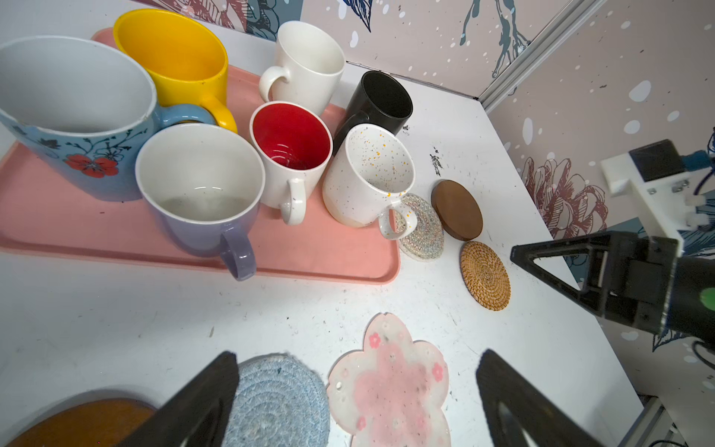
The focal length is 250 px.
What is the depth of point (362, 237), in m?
0.34
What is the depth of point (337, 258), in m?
0.31
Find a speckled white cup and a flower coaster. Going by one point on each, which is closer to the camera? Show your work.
Speckled white cup: pixel (371, 171), depth ≈ 34.4 cm
Flower coaster: pixel (388, 382), depth ≈ 27.5 cm
Depths: 27.5 < 34.4
Closer to the camera: flower coaster
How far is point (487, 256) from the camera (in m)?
0.43
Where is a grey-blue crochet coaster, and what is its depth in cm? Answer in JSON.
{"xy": [279, 412], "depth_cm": 22.0}
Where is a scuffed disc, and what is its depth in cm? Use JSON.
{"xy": [423, 246], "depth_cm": 37.7}
